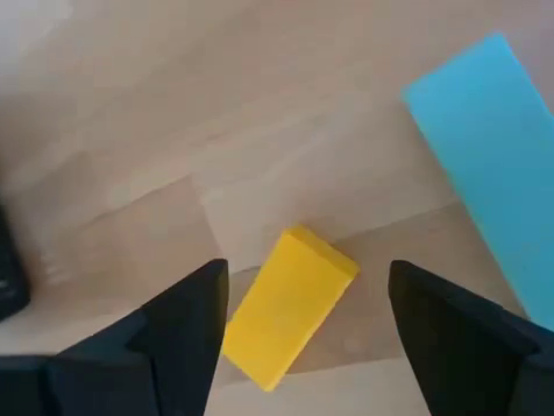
Where in the image can you see a can? Don't guess: give none if it isn't shown.
Answer: none
Give the pixel coordinates of the teal block. Don't guess: give none if it isn't shown.
Answer: (516, 191)
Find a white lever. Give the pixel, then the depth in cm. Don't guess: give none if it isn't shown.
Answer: none
Find a yellow block and give the pixel. Don't guess: give none if it isn't shown.
Answer: (288, 305)
